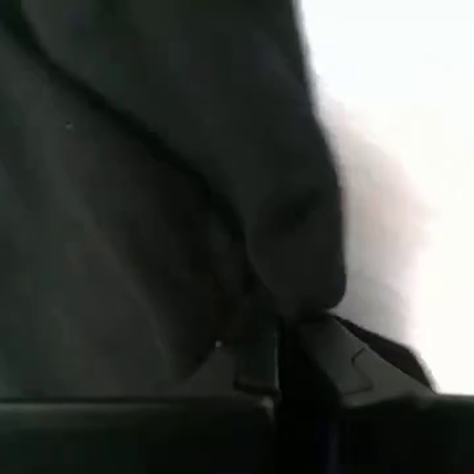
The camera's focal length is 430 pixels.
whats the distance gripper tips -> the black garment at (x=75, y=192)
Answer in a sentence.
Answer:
The straight-line distance between the gripper tips and the black garment at (x=75, y=192) is 6.7cm.
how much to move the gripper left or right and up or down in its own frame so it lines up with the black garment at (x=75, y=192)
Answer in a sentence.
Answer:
The sideways and vertical offset from the gripper's axis to the black garment at (x=75, y=192) is 5.6cm left and 2.5cm up.
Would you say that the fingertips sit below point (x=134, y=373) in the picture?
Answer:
No.
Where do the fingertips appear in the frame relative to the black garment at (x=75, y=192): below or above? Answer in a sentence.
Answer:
In the frame, the fingertips are below the black garment at (x=75, y=192).
